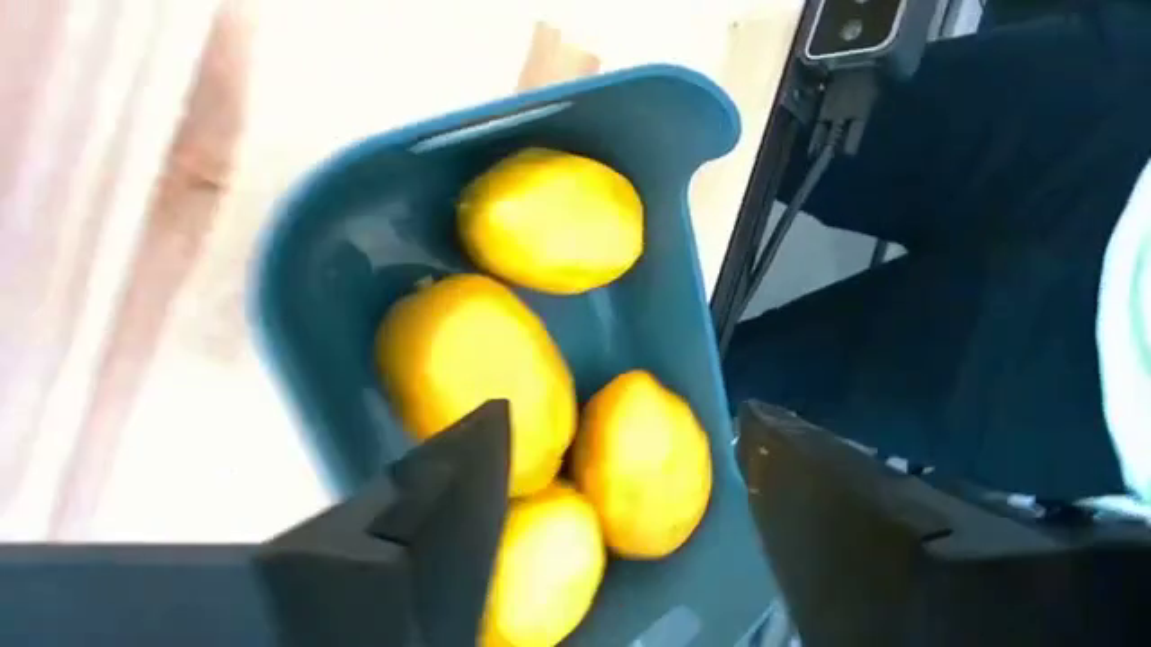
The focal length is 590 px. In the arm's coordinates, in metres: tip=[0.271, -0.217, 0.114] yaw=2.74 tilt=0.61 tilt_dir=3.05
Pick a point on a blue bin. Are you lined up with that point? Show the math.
Blue bin: at (308, 324)
Spot straight below the gripper: (468, 355)
Gap right in the picture ≈ -0.037 m
Gap up in the picture ≈ 0.006 m
Picture right, in the arm's axes = (cos(yaw), sin(yaw)) = (cos(2.74), sin(2.74)) = (-0.920, 0.391)
Picture up, in the arm's axes = (-sin(yaw), cos(yaw)) = (-0.391, -0.920)
Move = gap right * picture right + gap up * picture up = -0.037 * (-0.920, 0.391) + 0.006 * (-0.391, -0.920) = (0.032, -0.020) m
Goal = tip + move = (0.271, -0.217) + (0.032, -0.020) = (0.303, -0.237) m
Distance to move = sqrt(0.032^2 + (-0.020)^2) = 0.038 m
Lined up (within 0.02 m)? 0.038 >= 0.02, so no
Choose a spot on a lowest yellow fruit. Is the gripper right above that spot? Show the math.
Lowest yellow fruit: at (549, 574)
Spot straight below the gripper: (468, 355)
Gap right in the picture ≈ 0.026 m
Gap up in the picture ≈ -0.081 m
Picture right, in the arm's axes = (cos(yaw), sin(yaw)) = (cos(2.74), sin(2.74)) = (-0.920, 0.391)
Picture up, in the arm's axes = (-sin(yaw), cos(yaw)) = (-0.391, -0.920)
Move = gap right * picture right + gap up * picture up = 0.026 * (-0.920, 0.391) + (-0.081) * (-0.391, -0.920) = (0.008, 0.085) m
Goal = tip + move = (0.271, -0.217) + (0.008, 0.085) = (0.279, -0.132) m
Distance to move = sqrt(0.008^2 + 0.085^2) = 0.085 m
Lined up (within 0.02 m)? 0.085 >= 0.02, so no
